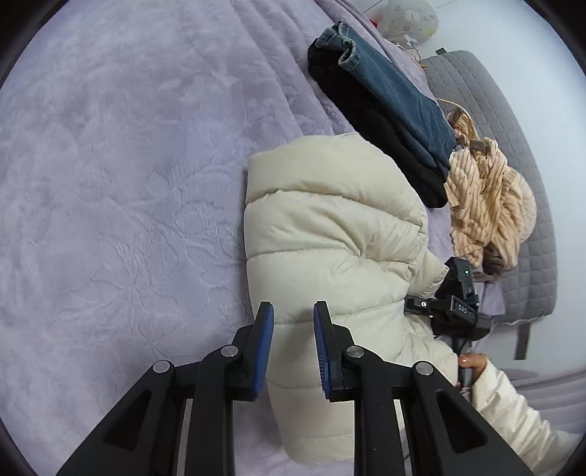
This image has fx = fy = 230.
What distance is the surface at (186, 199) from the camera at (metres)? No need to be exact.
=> Close to 0.17m.
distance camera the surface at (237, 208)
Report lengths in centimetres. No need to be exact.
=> About 19cm.
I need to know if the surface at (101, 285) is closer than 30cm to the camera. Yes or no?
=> yes
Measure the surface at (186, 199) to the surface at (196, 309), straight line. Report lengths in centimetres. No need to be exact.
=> Approximately 9cm.
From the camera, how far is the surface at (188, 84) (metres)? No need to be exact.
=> I'd estimate 0.17m.
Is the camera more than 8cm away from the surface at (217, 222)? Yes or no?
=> yes
